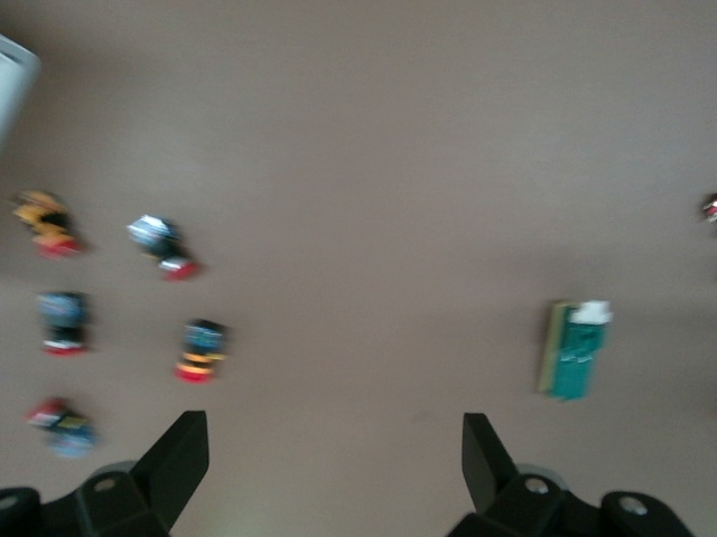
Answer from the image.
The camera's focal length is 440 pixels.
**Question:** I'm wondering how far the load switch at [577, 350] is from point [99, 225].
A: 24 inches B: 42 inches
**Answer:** A

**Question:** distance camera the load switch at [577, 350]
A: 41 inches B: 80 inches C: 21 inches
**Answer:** C

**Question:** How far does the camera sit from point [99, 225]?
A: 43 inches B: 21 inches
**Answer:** B

